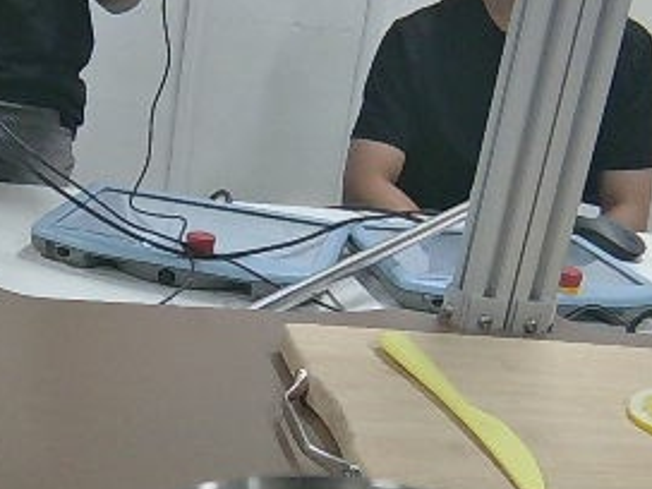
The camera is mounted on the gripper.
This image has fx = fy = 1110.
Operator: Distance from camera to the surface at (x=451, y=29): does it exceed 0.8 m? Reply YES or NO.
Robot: YES
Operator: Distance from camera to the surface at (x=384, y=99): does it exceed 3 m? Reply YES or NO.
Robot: NO
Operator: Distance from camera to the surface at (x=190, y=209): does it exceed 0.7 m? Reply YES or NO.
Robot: YES
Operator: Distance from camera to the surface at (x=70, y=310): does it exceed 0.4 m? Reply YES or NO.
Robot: YES
